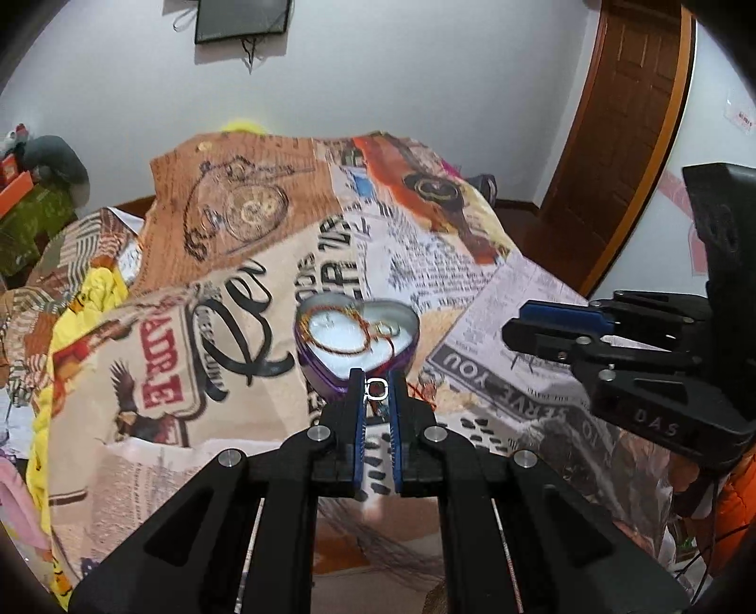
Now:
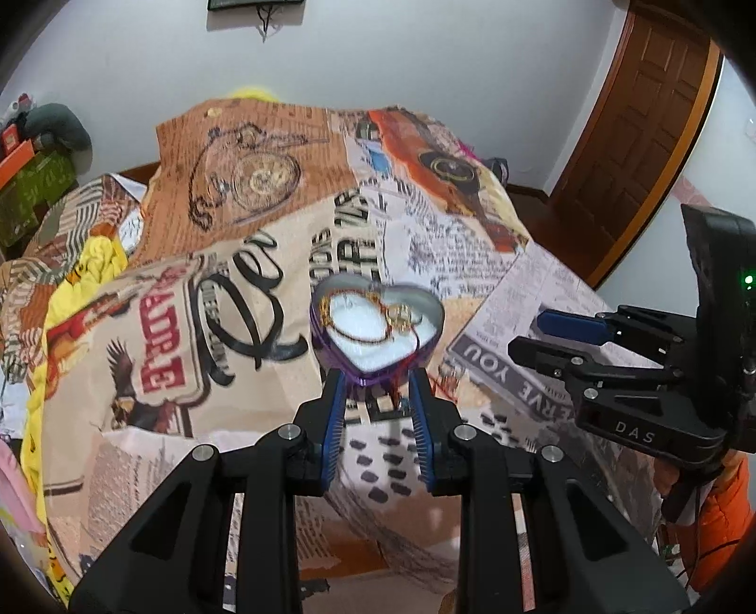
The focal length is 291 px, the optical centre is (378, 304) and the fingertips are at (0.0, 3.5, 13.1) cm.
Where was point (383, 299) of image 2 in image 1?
[362, 315]
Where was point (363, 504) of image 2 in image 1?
[344, 503]
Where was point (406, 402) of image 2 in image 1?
[385, 408]
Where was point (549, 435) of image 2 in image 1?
[533, 435]
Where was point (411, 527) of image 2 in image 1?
[389, 524]
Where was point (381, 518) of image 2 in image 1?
[361, 516]
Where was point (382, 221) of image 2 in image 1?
[363, 244]
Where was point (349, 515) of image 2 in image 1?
[331, 513]
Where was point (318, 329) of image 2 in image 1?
[302, 346]
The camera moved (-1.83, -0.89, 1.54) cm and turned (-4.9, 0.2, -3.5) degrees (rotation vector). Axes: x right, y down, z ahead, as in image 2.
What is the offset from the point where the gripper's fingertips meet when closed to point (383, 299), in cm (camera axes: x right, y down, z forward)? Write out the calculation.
Same point in image 1: (362, 315)
Lens distortion: small
Corrected for the turn = (362, 315) rotated by (4.9, -0.2, 3.5) degrees = (361, 289)
Disparity in x = 361 - 383 = -22 px
Pixels from centre = 361 - 378 = -17 px
Depth = (focal length * move right - pixels from centre * move ahead) / disparity = (291 * (-1.83) - (-17) * 1.54) / (-22) = (-532.53 - (-26.18)) / (-22) = -506.35 / (-22) = 23.0 cm
Right of the camera = (x - centre x) * depth / focal length = (383 - 378) * 23.0 / 291 = 0.4 cm
Down from the camera = (y - centre y) * depth / focal length = (299 - 304) * 23.0 / 291 = -0.4 cm
From the fingertips = (right, down, depth) - fingertips = (0.4, -0.4, 23.0) - (0.0, 3.5, 13.1) = (0.4, -3.9, 9.9) cm
If I closed now, would that point be between the fingertips? no
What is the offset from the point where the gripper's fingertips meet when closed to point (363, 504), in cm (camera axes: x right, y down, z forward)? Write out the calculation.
Same point in image 1: (344, 503)
Lens distortion: significant, but it mostly cancels in the depth
Corrected for the turn = (344, 503) rotated by (4.9, -0.2, 3.5) degrees = (334, 466)
Disparity in y = 466 - 504 = -38 px
Pixels from centre = 466 - 304 = 162 px
Depth = (focal length * move down - pixels from centre * move ahead) / disparity = (291 * (-0.89) - 162 * 1.54) / (-38) = (-258.99 - 249.48) / (-38) = -508.47 / (-38) = 13.4 cm
Right of the camera ≈ -0.8 cm
Down from the camera ≈ 11.2 cm
From the fingertips = (right, down, depth) - fingertips = (-0.8, 11.2, 13.4) - (0.0, 3.5, 13.1) = (-0.8, 7.7, 0.3) cm
If I closed now, would that point be between the fingertips? no
